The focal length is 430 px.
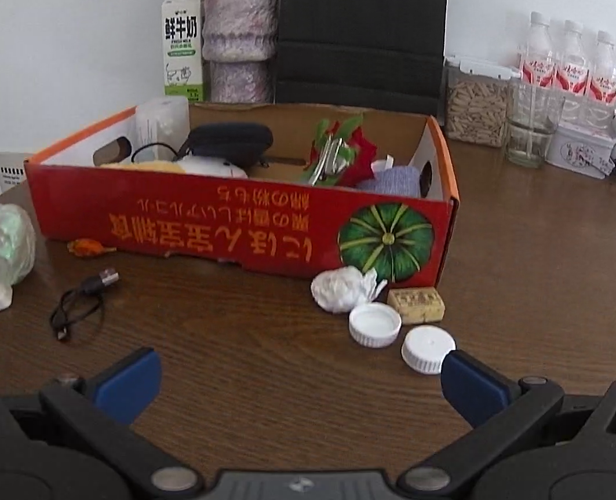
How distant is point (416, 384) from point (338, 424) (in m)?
0.050

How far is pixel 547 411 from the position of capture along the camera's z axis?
0.233 feet

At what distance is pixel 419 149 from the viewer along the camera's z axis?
0.444 meters

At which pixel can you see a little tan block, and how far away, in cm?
(416, 303), 25.8 cm

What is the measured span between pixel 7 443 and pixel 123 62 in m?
0.960

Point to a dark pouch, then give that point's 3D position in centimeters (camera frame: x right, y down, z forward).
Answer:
(233,142), at (-6.2, -8.9, 34.7)

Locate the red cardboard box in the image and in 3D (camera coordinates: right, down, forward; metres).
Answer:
[244,226], at (-0.041, -0.015, 0.281)

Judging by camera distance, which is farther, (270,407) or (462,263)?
(462,263)

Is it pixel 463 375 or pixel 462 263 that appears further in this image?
pixel 462 263

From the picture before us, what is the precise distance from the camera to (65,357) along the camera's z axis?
0.220m

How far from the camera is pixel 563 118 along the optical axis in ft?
1.922

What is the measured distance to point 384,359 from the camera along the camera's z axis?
23.3cm

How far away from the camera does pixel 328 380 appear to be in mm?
220

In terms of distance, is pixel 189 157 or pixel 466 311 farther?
pixel 189 157

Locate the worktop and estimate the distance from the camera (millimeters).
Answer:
(563,296), 287 millimeters

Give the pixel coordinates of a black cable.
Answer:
(82,305)

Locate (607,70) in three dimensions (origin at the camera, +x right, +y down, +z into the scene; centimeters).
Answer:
(49.6, -29.7, 54.0)

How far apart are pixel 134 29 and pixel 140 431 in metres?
0.868

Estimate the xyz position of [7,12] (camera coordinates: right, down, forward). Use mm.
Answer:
(-816, -649, 828)

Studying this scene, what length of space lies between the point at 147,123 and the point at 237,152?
0.368 ft

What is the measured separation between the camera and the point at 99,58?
0.837 meters

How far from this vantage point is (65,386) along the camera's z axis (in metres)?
0.079
